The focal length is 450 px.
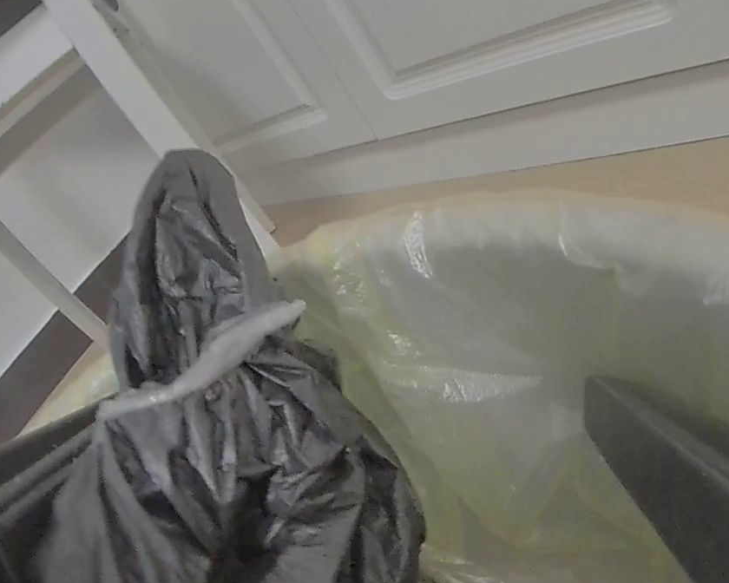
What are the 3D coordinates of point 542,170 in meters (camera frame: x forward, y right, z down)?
(0.462, 0.198, -0.126)

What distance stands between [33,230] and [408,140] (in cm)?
71.3

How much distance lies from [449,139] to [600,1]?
23.1cm

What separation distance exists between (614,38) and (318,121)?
0.365 meters

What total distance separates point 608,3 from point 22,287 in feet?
3.190

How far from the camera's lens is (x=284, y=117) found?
22.63 inches

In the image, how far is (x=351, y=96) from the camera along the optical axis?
489mm

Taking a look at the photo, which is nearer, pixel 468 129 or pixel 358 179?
pixel 468 129

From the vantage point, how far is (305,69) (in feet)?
1.586

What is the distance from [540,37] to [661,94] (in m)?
0.124

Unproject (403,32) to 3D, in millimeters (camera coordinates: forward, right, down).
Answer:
(389, 39, -249)

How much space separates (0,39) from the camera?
203 mm

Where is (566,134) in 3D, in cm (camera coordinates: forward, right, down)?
(41.4, 20.8, -15.1)

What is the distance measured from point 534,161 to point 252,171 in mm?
464

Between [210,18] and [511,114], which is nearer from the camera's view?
[511,114]

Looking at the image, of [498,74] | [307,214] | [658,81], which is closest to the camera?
[658,81]

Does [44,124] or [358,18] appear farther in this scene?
[44,124]

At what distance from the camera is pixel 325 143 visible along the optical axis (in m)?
0.577

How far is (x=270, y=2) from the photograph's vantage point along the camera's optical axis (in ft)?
1.383

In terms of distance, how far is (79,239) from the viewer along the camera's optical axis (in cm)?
79.3

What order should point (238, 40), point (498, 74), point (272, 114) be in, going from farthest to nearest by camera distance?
point (272, 114), point (238, 40), point (498, 74)

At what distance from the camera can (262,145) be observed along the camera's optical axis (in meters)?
0.644

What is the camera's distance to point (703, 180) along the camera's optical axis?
327 mm
